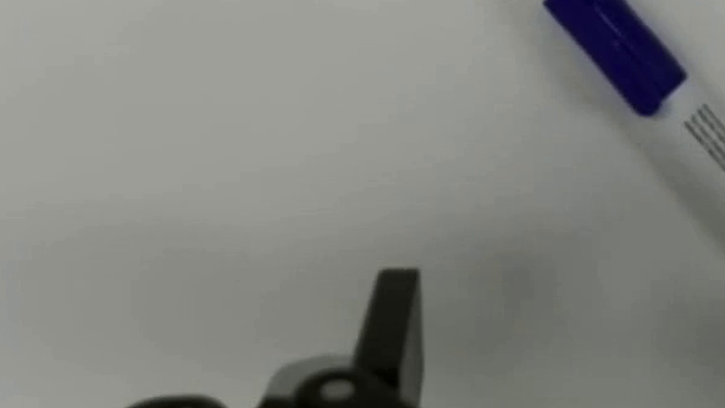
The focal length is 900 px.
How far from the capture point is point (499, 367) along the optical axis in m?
0.242

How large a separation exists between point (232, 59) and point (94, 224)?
0.198 ft

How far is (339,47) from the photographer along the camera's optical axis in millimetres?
235

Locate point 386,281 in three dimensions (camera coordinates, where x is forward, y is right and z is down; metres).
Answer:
(0.148, 0.004, 0.013)

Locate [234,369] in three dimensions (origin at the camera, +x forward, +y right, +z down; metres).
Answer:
(0.258, -0.035, 0.046)

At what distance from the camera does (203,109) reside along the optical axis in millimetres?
245

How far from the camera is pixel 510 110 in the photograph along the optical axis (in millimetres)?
229

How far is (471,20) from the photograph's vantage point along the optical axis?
22.6 cm

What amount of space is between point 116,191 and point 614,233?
0.134 metres

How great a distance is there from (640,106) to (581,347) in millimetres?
68

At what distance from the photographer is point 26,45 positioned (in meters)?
0.252

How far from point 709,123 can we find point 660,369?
0.067 m

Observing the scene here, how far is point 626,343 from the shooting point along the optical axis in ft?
0.767

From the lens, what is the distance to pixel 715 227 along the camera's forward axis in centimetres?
22.3

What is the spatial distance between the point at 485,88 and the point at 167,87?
0.275ft

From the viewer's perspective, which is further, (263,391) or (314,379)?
(263,391)

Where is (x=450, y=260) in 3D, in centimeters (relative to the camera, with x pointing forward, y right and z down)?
(24.0, 2.4, 1.5)

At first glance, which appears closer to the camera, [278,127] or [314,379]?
[314,379]

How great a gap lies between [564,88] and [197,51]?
9.6cm

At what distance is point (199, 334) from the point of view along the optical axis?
0.259m
